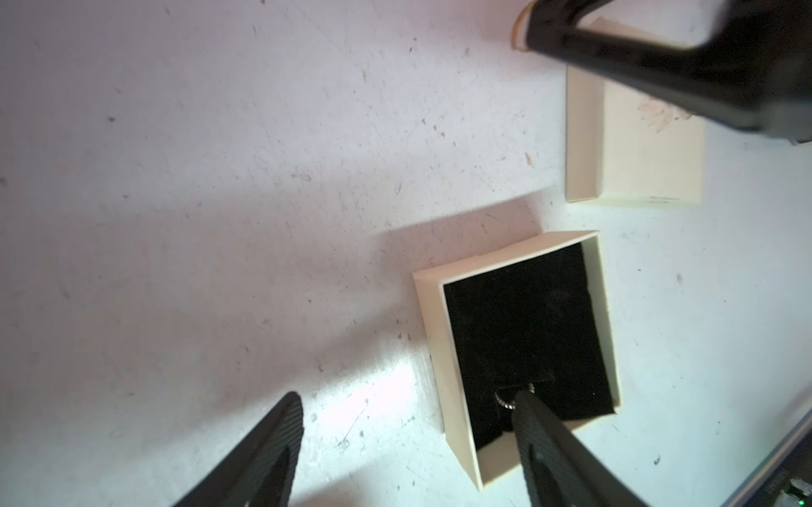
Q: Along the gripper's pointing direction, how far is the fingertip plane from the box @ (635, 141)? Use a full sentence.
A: Along the tool axis, the box @ (635, 141) sits beyond the tool tip by 98 millimeters.
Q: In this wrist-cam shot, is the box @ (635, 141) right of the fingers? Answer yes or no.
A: Yes
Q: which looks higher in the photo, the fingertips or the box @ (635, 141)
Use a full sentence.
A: In the photo, the box @ (635, 141) appears higher than the fingertips.
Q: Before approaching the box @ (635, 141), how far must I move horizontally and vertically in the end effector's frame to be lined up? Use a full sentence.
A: In the gripper's frame, pointing the fingers straight at the box @ (635, 141) calls for a shift of 123 millimeters right and 68 millimeters up.
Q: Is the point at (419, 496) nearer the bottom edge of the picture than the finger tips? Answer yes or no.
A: Yes.
